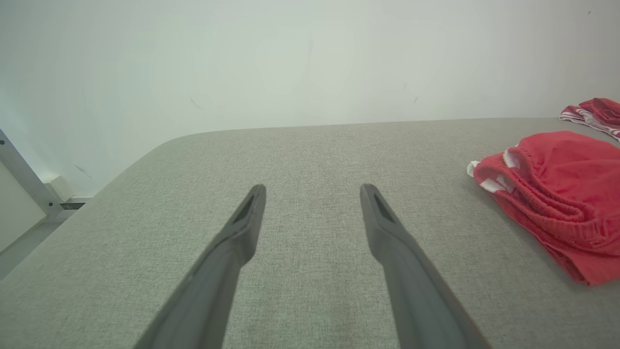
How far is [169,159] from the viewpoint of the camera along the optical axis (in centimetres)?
39.6

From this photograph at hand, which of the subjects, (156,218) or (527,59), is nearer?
(156,218)

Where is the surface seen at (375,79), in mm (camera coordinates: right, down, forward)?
(168, -270, 599)

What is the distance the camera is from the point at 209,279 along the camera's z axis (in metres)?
0.065

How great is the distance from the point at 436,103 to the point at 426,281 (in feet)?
2.247

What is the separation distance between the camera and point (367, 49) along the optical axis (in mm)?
564

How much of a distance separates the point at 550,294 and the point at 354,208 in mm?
173

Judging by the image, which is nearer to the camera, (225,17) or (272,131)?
(272,131)

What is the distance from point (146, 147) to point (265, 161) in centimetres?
57.4

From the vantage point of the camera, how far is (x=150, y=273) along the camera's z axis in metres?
0.210

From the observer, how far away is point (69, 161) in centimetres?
74.0

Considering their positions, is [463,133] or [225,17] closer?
[463,133]

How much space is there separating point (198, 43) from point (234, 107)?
0.563 feet

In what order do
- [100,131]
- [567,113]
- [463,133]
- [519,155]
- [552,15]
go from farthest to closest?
[100,131]
[552,15]
[567,113]
[463,133]
[519,155]

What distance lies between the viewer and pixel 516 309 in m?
0.166

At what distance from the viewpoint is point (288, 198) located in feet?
0.900

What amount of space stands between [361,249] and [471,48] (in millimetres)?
623

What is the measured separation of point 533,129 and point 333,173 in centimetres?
39.2

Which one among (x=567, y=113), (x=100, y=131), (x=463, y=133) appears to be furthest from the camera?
(x=100, y=131)

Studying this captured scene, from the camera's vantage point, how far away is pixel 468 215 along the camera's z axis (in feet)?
0.767

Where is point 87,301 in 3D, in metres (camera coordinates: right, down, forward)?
(-0.195, 0.103, 0.193)

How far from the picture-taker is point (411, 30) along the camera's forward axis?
1.768ft

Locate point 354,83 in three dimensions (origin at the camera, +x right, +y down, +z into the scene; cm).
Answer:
(11.7, -26.2, 60.6)
